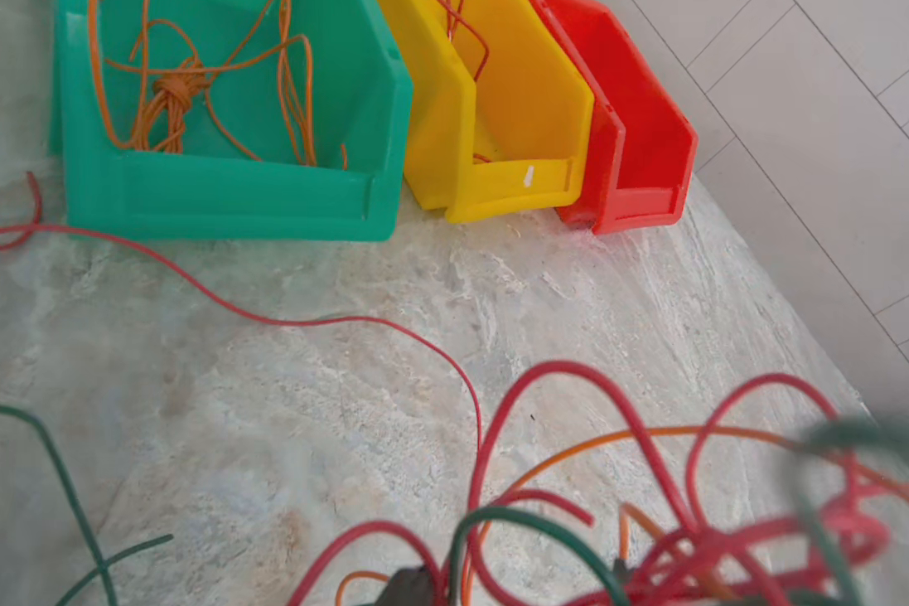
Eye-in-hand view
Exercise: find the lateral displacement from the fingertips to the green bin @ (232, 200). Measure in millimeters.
Estimate: 109 millimeters left.
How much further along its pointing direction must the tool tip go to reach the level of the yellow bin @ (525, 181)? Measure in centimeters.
25.6 centimeters in the pointing direction.
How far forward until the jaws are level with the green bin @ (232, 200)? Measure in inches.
5.3 inches.
